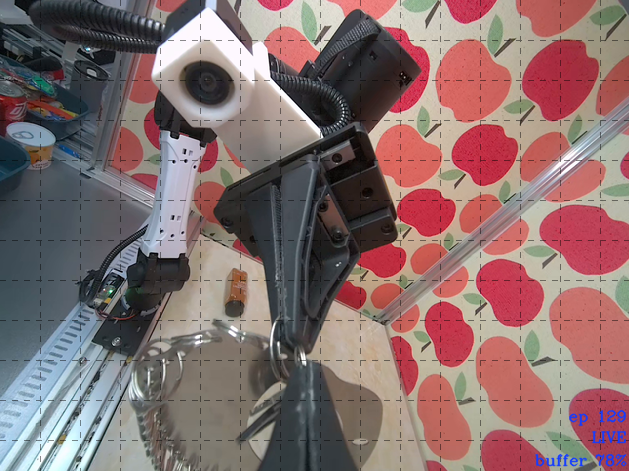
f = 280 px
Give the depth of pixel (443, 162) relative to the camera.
Along the camera's viewing axis, pixel (443, 162) is 75.4 centimetres out.
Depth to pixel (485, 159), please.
Seen from the camera, pixel (485, 159) lies at a depth of 75.7 centimetres.
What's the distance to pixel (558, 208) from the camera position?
Along the camera's viewing axis, pixel (558, 208) is 75.4 centimetres out.
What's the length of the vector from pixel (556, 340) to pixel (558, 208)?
The estimated distance from pixel (558, 208) to pixel (556, 340) is 32.4 centimetres.
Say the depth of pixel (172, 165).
The estimated depth of pixel (172, 165) from the camera is 42.8 centimetres.
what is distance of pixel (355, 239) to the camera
The estimated depth of pixel (355, 239) from the camera is 17.5 centimetres.
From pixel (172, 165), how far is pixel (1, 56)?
Measured in 3D, the distance from pixel (172, 165) to pixel (1, 56) is 66.2 centimetres.
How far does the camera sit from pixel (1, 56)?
Looking through the camera, pixel (1, 56) is about 63.6 centimetres away.
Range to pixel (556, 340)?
Looking through the camera, pixel (556, 340) is about 65.0 centimetres away.
